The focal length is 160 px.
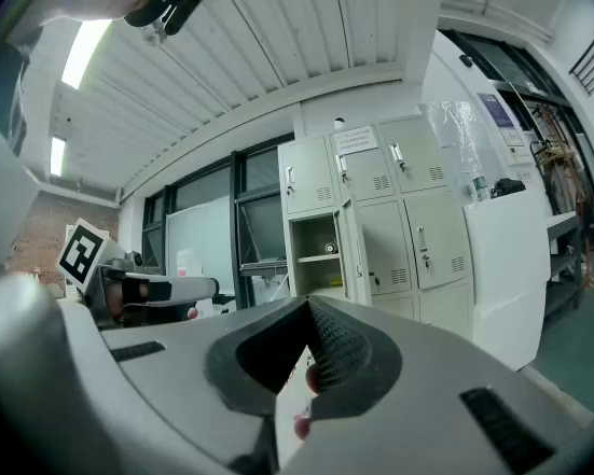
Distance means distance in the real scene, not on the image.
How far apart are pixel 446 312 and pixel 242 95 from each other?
2.501 meters

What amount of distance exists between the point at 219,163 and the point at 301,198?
1972 mm

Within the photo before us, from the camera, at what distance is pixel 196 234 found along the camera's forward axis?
88.36 inches

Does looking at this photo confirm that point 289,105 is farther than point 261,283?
No

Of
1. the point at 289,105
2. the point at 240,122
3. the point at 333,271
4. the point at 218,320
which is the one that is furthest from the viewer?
the point at 240,122

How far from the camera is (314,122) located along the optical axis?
133.9cm

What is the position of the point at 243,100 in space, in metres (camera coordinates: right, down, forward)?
(-0.667, -1.568, 1.473)

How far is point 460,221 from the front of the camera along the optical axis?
543 mm

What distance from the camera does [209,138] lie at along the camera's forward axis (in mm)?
1725

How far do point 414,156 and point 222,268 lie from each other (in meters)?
2.215

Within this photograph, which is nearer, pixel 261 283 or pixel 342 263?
pixel 342 263

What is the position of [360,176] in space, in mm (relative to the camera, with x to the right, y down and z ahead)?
(315, -303, 730)

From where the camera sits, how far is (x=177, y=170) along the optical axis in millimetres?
2229

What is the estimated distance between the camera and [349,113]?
1215mm

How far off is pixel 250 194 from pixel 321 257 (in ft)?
4.505

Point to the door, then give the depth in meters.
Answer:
[346, 248], 0.679 meters

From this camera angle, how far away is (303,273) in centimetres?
97.3

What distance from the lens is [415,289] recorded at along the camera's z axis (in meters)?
0.616
